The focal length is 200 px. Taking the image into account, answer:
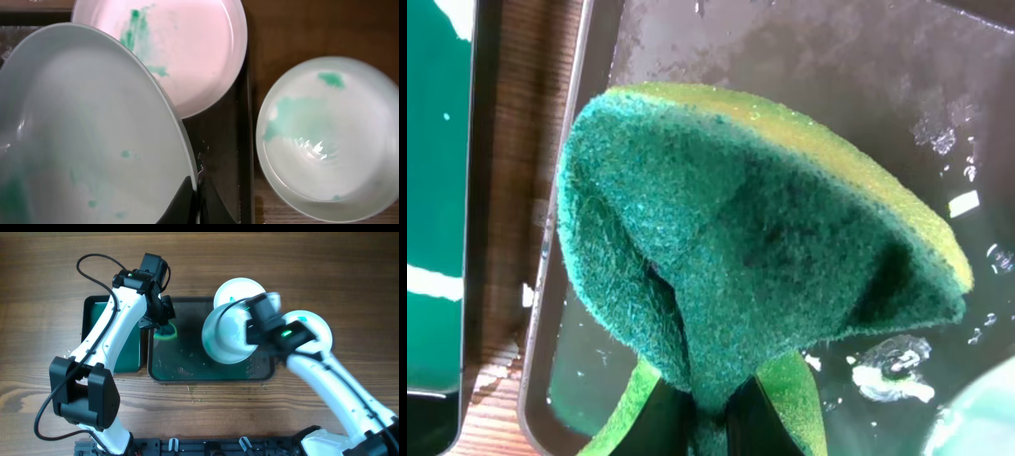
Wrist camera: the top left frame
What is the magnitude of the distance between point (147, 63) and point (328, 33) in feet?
0.738

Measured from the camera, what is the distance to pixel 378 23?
25.1 cm

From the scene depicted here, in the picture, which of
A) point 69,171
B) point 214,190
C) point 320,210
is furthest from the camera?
point 320,210

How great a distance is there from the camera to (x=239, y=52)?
0.226m

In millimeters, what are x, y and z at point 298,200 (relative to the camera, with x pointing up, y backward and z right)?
(-100, -225, 113)

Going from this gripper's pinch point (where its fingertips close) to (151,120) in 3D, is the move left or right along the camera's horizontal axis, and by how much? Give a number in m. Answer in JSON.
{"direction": "left", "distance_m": 0.024}

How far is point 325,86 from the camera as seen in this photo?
0.788 feet

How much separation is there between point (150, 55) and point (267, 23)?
14.8 cm

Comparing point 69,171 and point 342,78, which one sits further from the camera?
point 342,78

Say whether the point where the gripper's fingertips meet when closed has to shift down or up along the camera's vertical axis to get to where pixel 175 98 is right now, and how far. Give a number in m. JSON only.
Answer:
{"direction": "up", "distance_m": 0.049}

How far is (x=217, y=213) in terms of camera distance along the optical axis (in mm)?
60

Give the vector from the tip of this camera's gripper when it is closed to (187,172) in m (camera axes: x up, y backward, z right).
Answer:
(0.005, -0.004, -0.005)

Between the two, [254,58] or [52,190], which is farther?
[254,58]

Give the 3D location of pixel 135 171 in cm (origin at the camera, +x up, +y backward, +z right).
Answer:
(-3.6, -11.9, -3.7)

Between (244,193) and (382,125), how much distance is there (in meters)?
0.183

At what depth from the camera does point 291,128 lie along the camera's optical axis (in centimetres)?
23.7

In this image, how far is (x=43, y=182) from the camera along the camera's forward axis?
151 mm

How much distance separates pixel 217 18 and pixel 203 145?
0.147 metres

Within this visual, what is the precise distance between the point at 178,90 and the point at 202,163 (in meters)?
0.090

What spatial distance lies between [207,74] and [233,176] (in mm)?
121

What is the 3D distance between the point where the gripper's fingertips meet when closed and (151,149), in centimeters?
3.3

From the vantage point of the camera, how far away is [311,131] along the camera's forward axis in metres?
0.237

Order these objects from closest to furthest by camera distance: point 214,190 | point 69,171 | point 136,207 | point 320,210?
point 214,190 < point 136,207 < point 69,171 < point 320,210

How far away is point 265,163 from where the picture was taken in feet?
0.745

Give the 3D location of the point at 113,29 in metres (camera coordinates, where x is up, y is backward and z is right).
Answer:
(0.095, -0.236, -0.098)

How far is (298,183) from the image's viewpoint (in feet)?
0.759

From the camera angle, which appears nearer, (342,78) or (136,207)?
(136,207)
